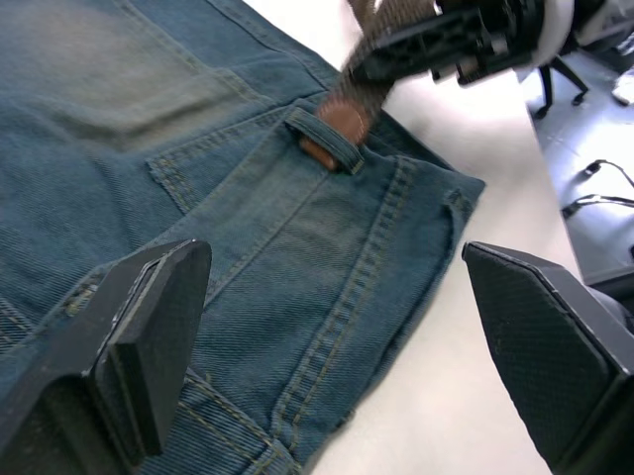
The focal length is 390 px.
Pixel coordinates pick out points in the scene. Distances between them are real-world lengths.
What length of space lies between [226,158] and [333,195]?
0.070m

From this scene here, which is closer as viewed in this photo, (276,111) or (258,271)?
(258,271)

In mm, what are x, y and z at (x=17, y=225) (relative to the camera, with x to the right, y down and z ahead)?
(-148, -6, 191)

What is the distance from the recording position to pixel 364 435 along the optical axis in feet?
0.612

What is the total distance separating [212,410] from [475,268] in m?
0.124

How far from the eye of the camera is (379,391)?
20.0cm

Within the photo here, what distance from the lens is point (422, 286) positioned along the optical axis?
0.740ft

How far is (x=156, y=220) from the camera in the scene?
21.0 centimetres

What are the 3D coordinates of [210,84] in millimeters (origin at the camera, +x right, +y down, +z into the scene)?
(-77, -111, 283)

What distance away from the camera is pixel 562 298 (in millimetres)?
68

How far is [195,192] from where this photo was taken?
0.736ft

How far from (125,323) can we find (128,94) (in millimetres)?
243

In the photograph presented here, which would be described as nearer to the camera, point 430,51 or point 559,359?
point 559,359

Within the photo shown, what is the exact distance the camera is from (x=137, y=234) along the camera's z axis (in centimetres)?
20.2

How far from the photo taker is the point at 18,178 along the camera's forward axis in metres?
0.204

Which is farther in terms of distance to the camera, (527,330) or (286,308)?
(286,308)

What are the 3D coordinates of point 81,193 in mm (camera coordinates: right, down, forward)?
(-128, -24, 210)

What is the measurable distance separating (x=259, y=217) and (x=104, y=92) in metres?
0.138

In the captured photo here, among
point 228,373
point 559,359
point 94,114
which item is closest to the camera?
point 559,359

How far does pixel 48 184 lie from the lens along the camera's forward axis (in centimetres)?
20.8

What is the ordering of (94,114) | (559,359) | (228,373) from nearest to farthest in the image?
(559,359), (228,373), (94,114)

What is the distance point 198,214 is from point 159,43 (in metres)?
0.168

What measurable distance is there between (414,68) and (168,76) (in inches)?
6.77
